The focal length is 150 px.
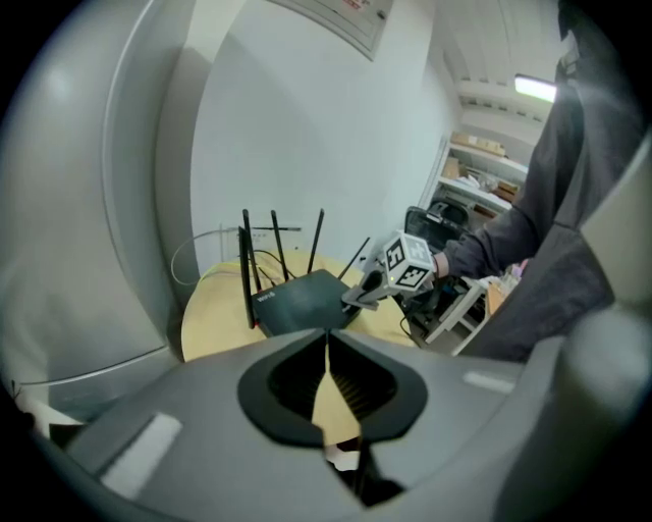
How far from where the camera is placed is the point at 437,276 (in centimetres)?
28.0

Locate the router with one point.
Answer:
[302, 300]

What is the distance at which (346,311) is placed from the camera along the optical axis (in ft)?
1.139

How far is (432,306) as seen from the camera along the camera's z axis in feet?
2.614

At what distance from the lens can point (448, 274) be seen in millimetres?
279

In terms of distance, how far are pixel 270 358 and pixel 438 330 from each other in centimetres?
150.0

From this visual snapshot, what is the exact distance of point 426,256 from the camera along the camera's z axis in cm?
25.5

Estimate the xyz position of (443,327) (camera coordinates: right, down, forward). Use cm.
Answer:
(96.3, 59.2, 105.2)

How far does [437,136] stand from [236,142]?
131.6cm

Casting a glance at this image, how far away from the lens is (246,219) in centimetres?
23.7

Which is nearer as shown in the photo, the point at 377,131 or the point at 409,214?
the point at 377,131

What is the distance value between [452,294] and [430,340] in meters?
0.479

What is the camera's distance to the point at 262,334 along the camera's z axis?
0.277 meters

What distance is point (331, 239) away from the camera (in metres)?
0.757

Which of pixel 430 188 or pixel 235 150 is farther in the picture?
pixel 430 188

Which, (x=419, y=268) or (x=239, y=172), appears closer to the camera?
(x=419, y=268)

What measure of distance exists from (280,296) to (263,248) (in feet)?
0.968

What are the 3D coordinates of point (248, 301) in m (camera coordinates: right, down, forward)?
(-0.137, 0.075, 0.239)
